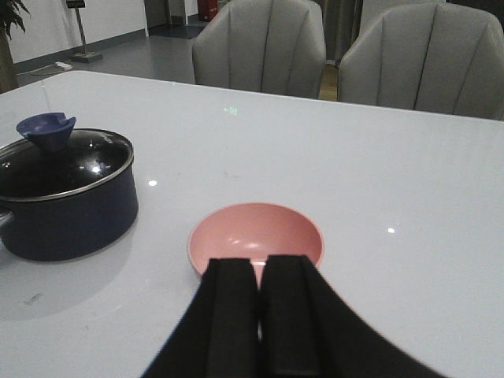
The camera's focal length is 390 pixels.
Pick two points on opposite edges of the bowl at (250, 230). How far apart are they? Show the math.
Physical size ≈ 13.2 cm
Edges: (188, 242), (323, 242)
Apparent size = 323 - 188 = 135 px
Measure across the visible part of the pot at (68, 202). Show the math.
Physical size ≈ 15.8 cm
Edges: (69, 119), (69, 258)
Apparent size = 258 - 119 = 139 px
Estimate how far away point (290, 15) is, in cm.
133.1
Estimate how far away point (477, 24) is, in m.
1.113
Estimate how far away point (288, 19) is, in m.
1.335
